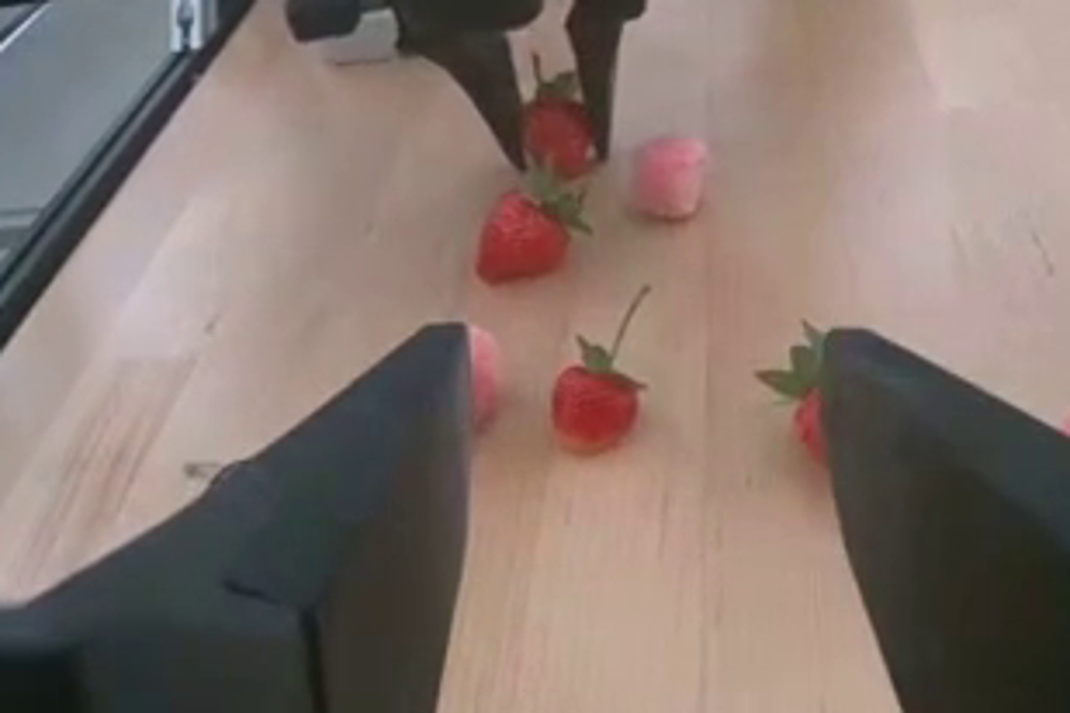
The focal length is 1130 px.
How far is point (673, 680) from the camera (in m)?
0.279
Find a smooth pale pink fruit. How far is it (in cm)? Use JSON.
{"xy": [676, 157], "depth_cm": 43.0}
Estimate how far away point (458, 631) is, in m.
0.304
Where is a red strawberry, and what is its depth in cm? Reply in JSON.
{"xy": [531, 226], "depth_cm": 41.4}
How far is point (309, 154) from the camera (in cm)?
53.4
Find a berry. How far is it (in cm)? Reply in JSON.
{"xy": [791, 382], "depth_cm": 33.0}
